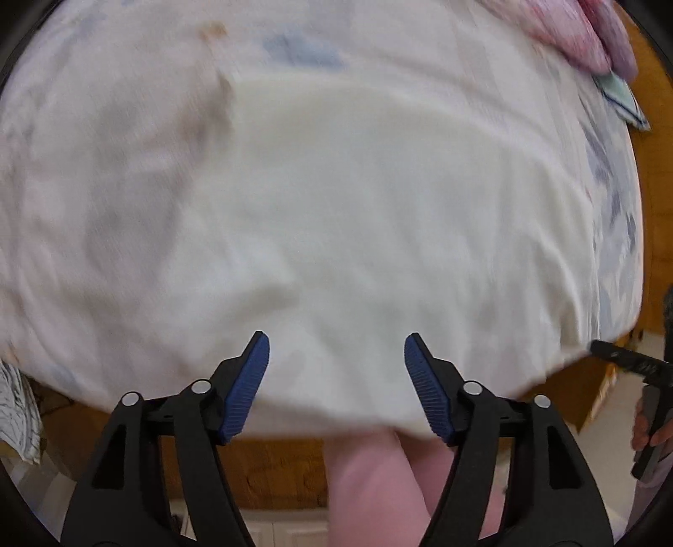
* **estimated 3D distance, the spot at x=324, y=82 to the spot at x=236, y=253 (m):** 0.181
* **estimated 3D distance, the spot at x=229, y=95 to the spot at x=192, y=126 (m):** 0.046
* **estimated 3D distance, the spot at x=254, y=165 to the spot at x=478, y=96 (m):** 0.293
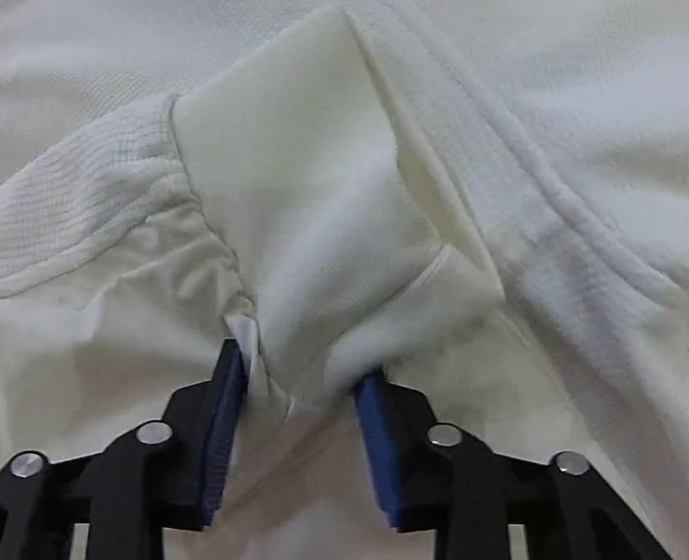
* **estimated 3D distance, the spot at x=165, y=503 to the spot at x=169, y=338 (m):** 0.065
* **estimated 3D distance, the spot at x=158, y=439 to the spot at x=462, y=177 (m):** 0.103
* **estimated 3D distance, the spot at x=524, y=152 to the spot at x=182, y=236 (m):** 0.103
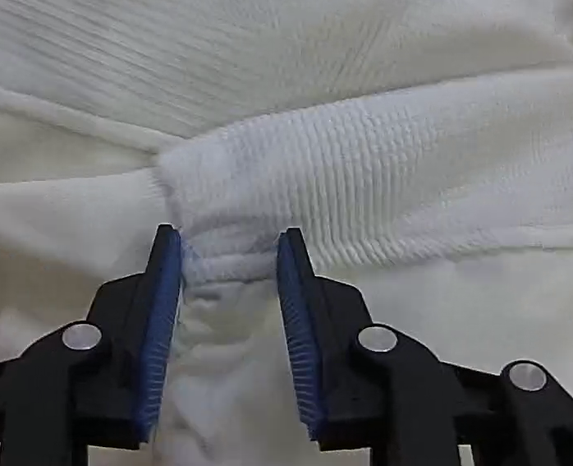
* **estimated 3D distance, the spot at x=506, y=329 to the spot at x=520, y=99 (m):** 0.069
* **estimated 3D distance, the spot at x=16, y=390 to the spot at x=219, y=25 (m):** 0.103
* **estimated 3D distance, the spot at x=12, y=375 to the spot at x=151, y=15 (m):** 0.099
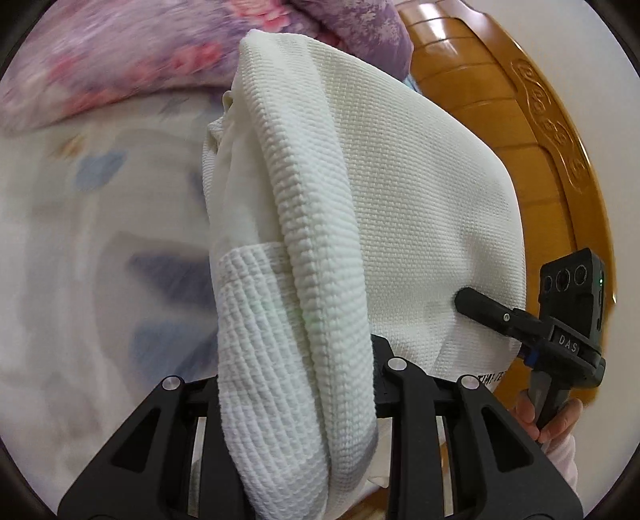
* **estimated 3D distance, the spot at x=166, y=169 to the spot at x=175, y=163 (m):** 0.016
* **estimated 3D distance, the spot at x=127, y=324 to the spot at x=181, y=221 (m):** 0.143
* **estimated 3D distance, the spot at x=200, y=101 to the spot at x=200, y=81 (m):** 0.052
